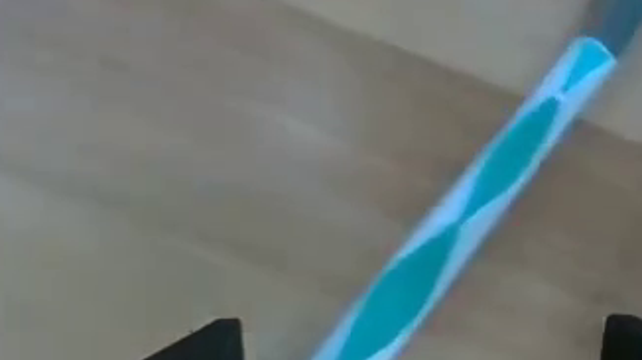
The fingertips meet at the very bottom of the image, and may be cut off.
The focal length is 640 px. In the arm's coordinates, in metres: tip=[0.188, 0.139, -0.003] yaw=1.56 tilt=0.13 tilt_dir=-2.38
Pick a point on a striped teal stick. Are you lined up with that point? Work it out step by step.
Striped teal stick: pixel (402, 303)
Where the gripper would land: (438, 327)
Error right in the picture ≈ -0.006 m
Error up in the picture ≈ 0.006 m
Picture right, in the arm's axes = (cos(yaw), sin(yaw)) = (cos(1.56), sin(1.56)) = (0.011, 1.000)
Picture up, in the arm's axes = (-sin(yaw), cos(yaw)) = (-1.000, 0.011)
Move = error right × picture right + error up × picture up = -0.006 × (0.011, 1.000) + 0.006 × (-1.000, 0.011) = (-0.006, -0.006) m
New position = tip + move = (0.188, 0.139) + (-0.006, -0.006) = (0.182, 0.133) m
Distance to move = √((-0.006)² + (-0.006)²) = 0.008 m
Lined up (within 0.02 m)? 0.008 < 0.02, so yes
